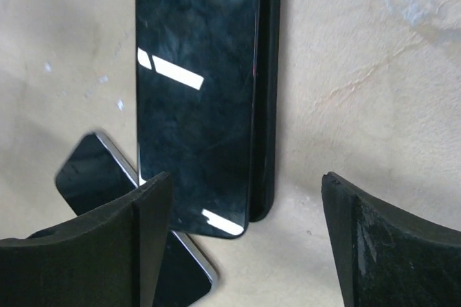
Prompt: Checking alignment with the black phone case at <267, 101>: does the arm go left or right?
Response: Right

Prompt: How far to go forward till I'm level with the black phone case at <267, 101>?
Response: Approximately 0.039 m

